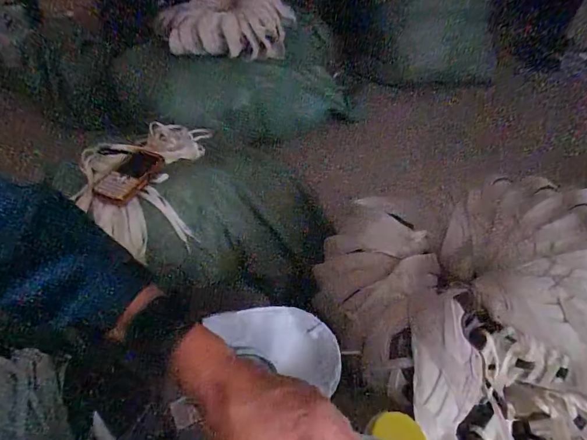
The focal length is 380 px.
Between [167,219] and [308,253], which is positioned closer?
[167,219]

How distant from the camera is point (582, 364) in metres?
0.467

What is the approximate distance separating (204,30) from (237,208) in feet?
1.160

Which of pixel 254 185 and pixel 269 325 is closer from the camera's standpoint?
pixel 269 325

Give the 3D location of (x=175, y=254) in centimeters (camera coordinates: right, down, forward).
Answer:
(-19.2, 5.5, 62.6)

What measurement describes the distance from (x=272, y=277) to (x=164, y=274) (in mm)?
184

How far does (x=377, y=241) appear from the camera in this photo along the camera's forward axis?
684mm

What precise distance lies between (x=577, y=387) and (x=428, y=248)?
0.277m

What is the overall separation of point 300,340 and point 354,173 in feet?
0.955

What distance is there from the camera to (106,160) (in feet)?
2.171

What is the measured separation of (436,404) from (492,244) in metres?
0.261

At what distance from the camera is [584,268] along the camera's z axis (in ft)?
1.686

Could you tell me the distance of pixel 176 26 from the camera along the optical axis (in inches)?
14.75

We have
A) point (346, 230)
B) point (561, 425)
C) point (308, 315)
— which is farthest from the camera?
point (346, 230)

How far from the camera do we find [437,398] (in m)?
0.445

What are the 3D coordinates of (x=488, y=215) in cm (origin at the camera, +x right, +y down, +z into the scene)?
(32.7, -0.7, 64.4)

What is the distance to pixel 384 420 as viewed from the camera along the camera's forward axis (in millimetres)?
400

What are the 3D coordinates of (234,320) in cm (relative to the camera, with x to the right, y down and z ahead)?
(-6.2, 10.7, 40.6)

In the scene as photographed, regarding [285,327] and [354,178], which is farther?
[354,178]

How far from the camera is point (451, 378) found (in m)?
0.444

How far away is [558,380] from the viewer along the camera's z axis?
476mm

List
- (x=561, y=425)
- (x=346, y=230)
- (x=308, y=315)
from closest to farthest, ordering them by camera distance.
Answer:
(x=308, y=315)
(x=561, y=425)
(x=346, y=230)

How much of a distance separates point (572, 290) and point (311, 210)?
392 millimetres
